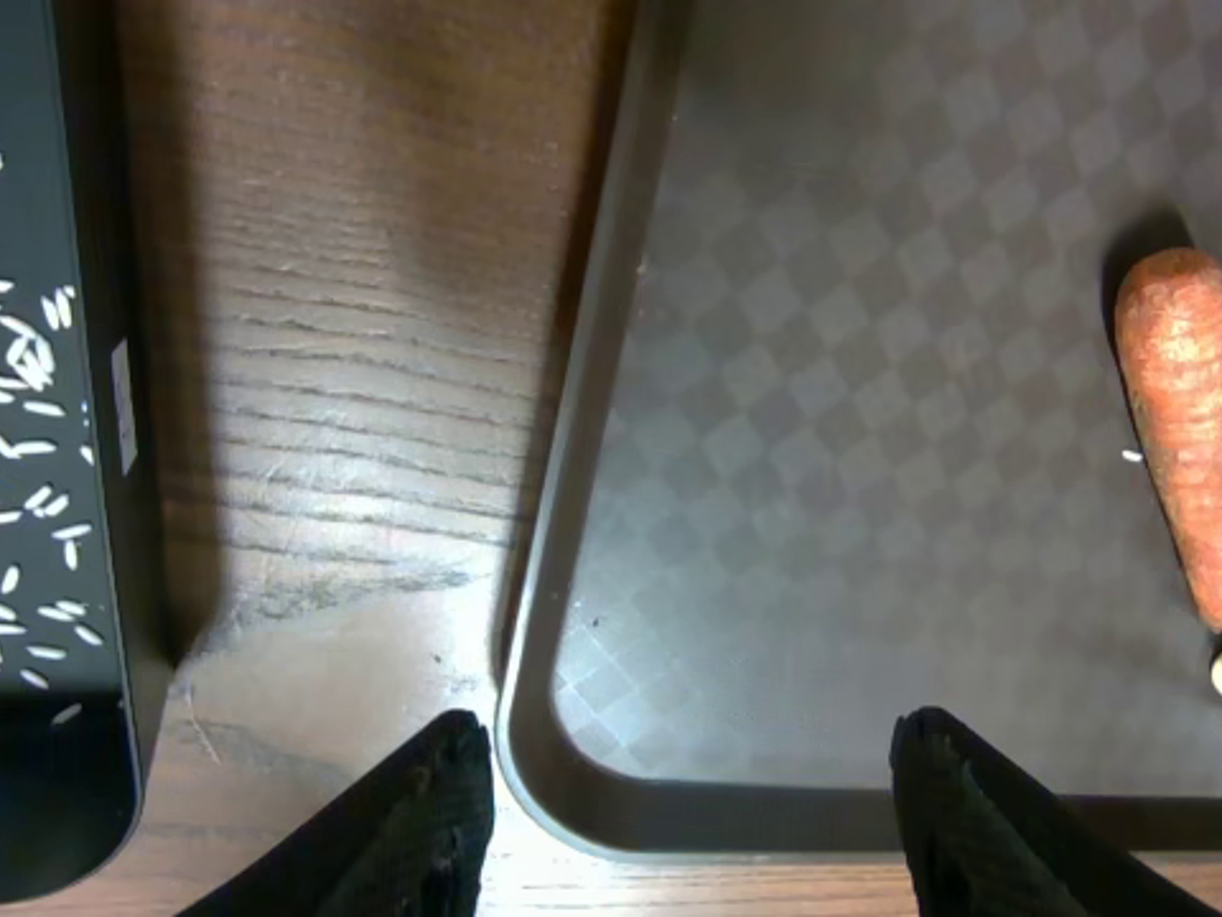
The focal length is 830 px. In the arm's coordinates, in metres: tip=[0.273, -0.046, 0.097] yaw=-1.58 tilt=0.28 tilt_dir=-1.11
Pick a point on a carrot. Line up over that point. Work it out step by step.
Carrot: pixel (1179, 340)
Going straight down, the gripper lands at: (570, 468)
Offset right in the image ≈ 0.140 m
Offset up in the image ≈ 0.028 m
Image right, in the arm's axes = (cos(yaw), sin(yaw)) = (cos(-1.58), sin(-1.58)) = (-0.009, -1.000)
Image up, in the arm's axes = (-sin(yaw), cos(yaw)) = (1.000, -0.009)
Move = offset right · image right + offset up · image up = 0.140 · (-0.009, -1.000) + 0.028 · (1.000, -0.009) = (0.027, -0.140) m
New position = tip + move = (0.273, -0.046) + (0.027, -0.140) = (0.300, -0.186) m
Distance to move = √(0.027² + (-0.140)²) = 0.143 m
Already lined up (within 0.02 m)? 0.143 ≥ 0.02, so no
